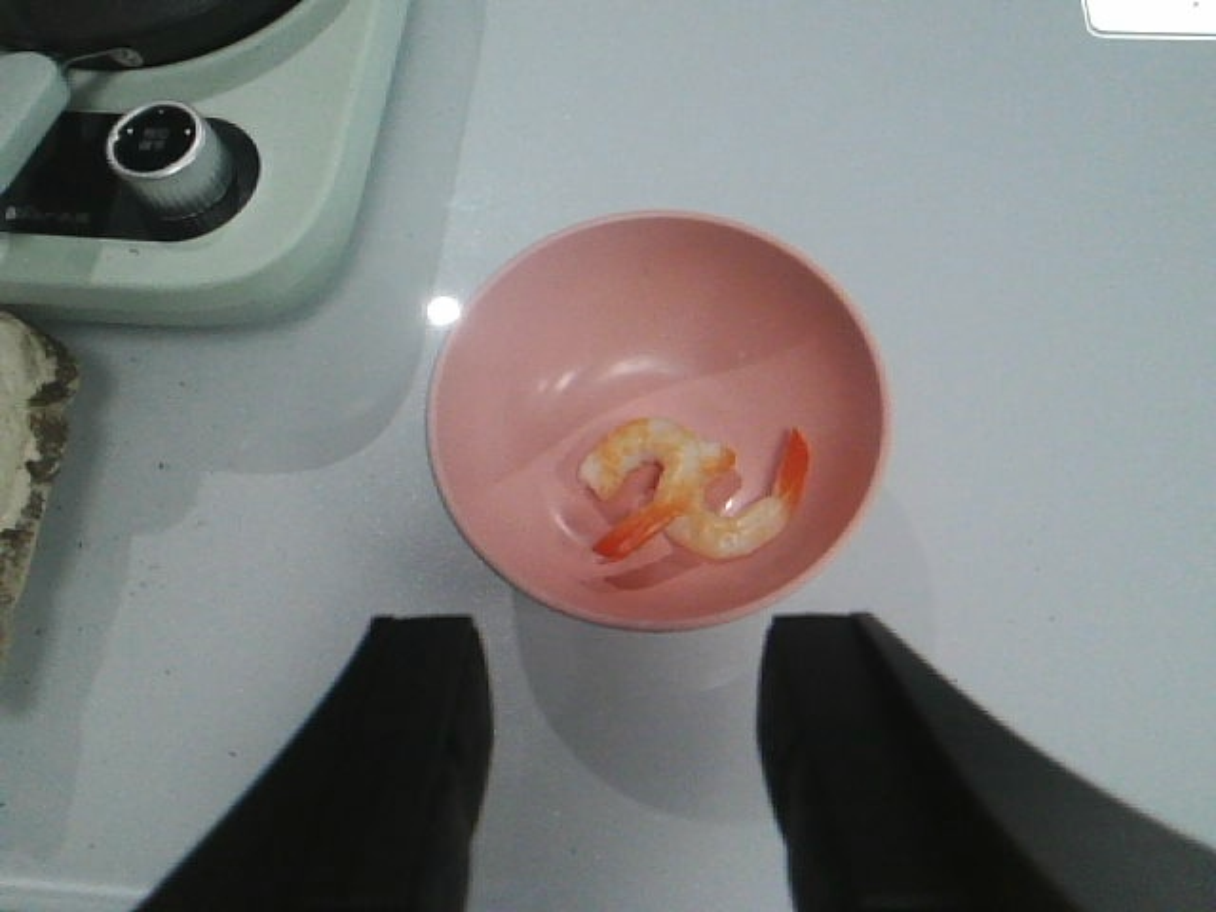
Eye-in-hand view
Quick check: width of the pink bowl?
Around 5.2 inches, I'd say.
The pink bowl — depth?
Somewhere near 12.5 inches.
